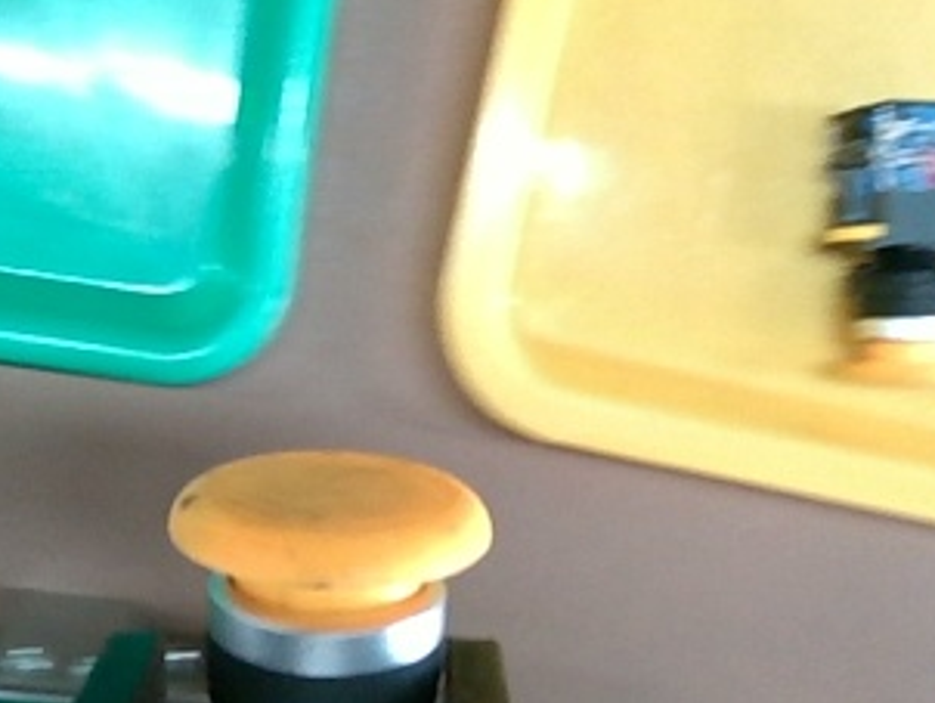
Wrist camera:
[request] teleop here, will the yellow-orange cap @ x=329, y=540 fit between the pads at 8 cm open?
[reply] yes
[request] From where this photo was taken, how far away is the yellow-orange cap @ x=329, y=540?
[reply] 13.6 cm
